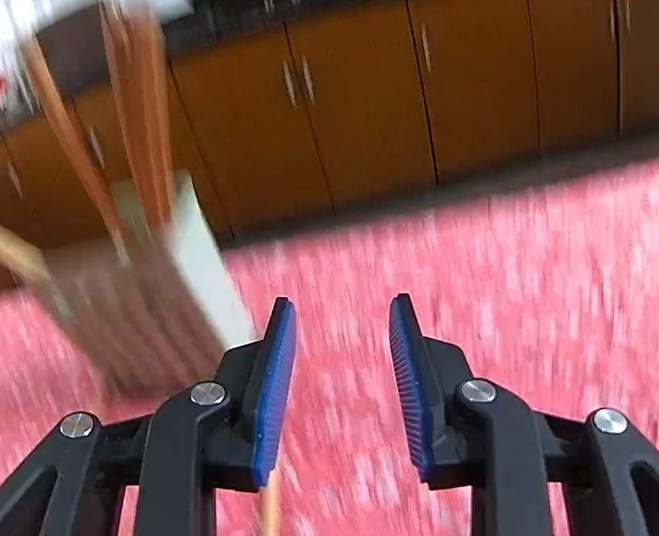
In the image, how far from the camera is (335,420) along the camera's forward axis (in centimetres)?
27.8

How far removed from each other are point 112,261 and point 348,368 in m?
0.175

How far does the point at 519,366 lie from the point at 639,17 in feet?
5.318

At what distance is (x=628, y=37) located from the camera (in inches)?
45.89

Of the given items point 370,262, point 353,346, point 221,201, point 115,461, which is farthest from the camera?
point 221,201

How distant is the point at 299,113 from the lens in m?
1.318

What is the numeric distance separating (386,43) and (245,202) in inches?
28.31

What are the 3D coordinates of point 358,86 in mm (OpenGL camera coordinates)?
(89, 556, -1275)

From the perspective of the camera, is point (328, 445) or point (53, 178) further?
point (53, 178)

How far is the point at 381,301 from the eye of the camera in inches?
13.89

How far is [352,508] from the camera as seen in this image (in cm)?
22.7

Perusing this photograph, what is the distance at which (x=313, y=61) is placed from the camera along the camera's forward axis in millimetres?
1217

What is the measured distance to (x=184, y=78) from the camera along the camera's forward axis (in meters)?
1.215

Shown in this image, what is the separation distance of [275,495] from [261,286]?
0.203 m

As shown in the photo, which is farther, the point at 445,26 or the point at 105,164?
the point at 105,164

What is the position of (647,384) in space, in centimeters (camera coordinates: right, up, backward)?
(20.1, -8.4, -22.3)

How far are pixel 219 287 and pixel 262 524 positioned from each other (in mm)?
150

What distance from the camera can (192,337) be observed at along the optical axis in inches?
10.25

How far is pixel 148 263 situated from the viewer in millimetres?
217

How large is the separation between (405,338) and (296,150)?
1365 millimetres

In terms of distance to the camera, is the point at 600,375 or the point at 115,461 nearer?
the point at 115,461

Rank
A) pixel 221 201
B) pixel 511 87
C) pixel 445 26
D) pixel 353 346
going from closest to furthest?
1. pixel 353 346
2. pixel 445 26
3. pixel 511 87
4. pixel 221 201

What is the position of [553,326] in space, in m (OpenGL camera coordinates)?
(0.159, -0.047, -0.287)
